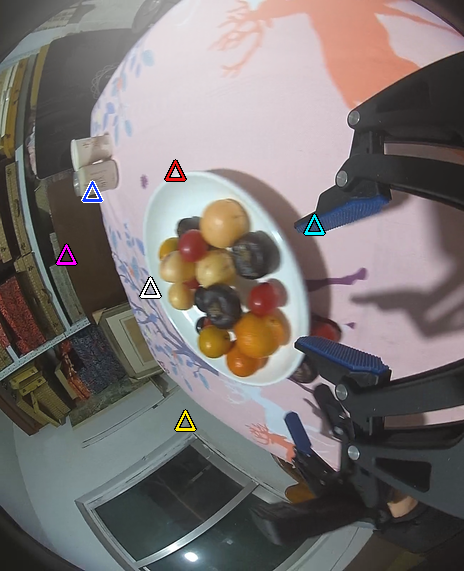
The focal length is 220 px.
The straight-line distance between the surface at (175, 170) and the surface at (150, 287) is 0.28 meters.
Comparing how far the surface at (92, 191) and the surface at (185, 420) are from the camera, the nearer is the surface at (92, 191).
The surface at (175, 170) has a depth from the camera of 0.24 meters.
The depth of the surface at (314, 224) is 0.11 meters.
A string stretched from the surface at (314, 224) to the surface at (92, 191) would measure 0.44 meters.
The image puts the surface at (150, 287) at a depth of 0.44 meters.
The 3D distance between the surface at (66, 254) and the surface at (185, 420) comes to 1.30 meters.
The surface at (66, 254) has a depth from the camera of 0.93 meters.
